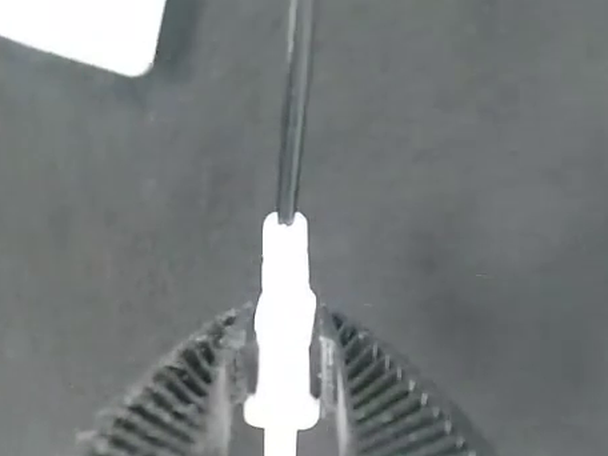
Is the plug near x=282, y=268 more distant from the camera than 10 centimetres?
Yes
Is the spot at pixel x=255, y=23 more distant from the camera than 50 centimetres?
No
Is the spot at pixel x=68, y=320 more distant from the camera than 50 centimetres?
No
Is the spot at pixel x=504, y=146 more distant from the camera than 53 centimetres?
No
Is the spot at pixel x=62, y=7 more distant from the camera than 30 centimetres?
No
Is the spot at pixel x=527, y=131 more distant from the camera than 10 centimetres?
Yes
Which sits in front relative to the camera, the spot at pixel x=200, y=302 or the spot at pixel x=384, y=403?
The spot at pixel x=384, y=403
